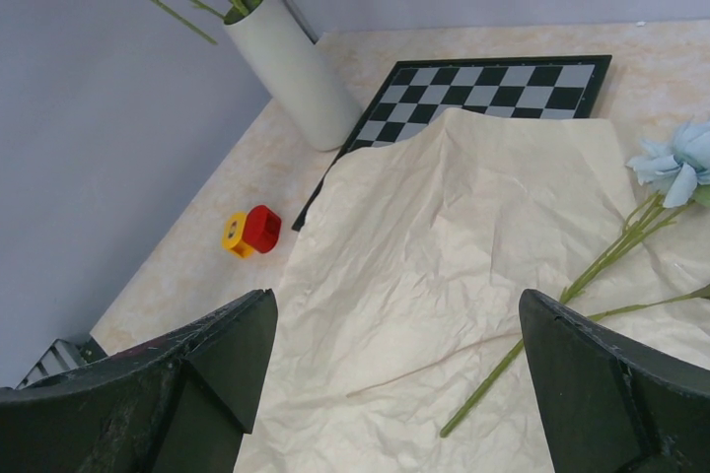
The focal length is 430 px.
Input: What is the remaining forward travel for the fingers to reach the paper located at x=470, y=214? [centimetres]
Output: 21.6 cm
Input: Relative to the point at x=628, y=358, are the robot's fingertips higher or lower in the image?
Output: higher
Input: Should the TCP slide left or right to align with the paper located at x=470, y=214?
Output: right
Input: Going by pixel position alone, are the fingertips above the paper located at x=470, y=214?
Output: no
